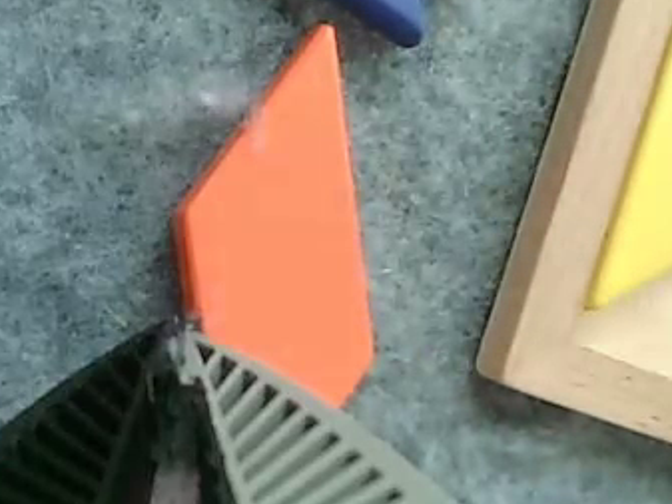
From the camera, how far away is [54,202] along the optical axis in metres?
0.119

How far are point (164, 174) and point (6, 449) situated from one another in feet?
0.148

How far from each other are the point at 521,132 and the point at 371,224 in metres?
0.029

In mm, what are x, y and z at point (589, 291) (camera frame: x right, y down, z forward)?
(37, 6, 140)

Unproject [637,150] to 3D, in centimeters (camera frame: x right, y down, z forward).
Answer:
(4.5, -1.5, 14.1)

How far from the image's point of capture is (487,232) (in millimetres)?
143

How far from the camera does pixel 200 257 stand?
0.118 m

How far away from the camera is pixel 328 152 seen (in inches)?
4.86

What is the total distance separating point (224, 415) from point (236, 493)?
1.5cm

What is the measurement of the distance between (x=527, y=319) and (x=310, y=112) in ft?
0.147

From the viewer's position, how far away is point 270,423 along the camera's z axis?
104 millimetres

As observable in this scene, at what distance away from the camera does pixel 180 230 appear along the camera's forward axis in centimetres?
11.8

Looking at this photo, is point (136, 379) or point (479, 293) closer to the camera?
point (136, 379)

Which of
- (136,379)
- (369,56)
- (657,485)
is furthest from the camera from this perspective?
(657,485)

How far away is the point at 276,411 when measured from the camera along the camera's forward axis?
0.345ft

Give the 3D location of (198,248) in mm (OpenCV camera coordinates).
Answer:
(-18, 0, 118)

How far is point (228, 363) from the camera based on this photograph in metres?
0.113

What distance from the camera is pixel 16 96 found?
116 millimetres

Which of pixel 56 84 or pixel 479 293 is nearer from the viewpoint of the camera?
pixel 56 84

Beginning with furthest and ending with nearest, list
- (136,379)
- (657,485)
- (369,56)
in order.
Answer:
1. (657,485)
2. (369,56)
3. (136,379)

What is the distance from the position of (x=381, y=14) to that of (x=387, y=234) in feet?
0.106

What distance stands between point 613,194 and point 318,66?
5.0cm

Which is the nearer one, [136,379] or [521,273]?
[136,379]
